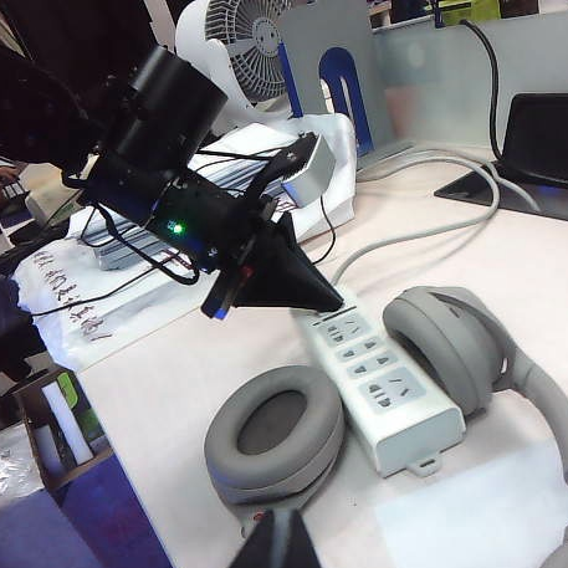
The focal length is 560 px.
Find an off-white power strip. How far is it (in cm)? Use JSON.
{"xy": [405, 421], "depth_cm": 31.9}
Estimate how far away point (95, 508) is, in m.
1.108
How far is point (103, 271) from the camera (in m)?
0.697
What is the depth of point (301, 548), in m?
0.085
